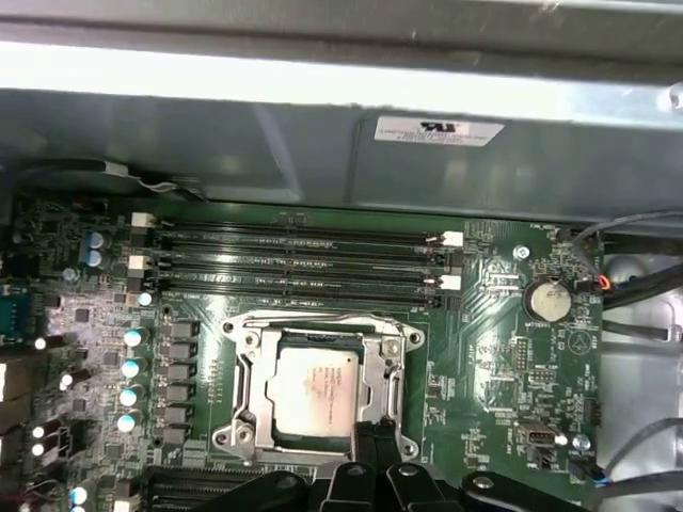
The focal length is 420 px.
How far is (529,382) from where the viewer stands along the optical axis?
214mm

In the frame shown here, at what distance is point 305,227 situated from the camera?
0.704ft

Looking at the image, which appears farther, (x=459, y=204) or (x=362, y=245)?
(x=362, y=245)

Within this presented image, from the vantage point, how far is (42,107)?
11.7 centimetres

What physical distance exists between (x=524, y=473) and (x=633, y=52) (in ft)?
0.68

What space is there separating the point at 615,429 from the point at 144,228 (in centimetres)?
26.6

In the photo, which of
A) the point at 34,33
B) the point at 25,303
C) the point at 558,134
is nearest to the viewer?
the point at 34,33

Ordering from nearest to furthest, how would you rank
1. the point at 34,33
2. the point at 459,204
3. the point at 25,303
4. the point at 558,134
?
the point at 34,33, the point at 558,134, the point at 459,204, the point at 25,303

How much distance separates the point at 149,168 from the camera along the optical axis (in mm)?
176

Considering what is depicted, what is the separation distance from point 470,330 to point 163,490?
171 millimetres

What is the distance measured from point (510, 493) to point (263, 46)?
11.0 centimetres

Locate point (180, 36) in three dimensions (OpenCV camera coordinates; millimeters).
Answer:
(-25, -36, 66)

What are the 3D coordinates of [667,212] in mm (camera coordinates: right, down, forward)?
(137, -21, 174)

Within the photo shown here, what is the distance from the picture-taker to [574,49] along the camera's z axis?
67 millimetres

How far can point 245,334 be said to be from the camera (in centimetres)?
20.6

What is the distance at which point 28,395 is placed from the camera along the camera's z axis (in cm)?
20.6

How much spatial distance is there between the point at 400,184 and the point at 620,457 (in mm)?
197

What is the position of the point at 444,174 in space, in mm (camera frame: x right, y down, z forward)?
(36, -30, 146)

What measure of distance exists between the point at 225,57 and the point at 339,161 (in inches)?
2.91

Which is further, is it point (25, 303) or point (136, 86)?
point (25, 303)

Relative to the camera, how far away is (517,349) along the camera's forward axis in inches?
8.44

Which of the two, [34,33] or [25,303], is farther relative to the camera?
[25,303]

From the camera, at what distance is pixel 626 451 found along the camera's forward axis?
0.23 m
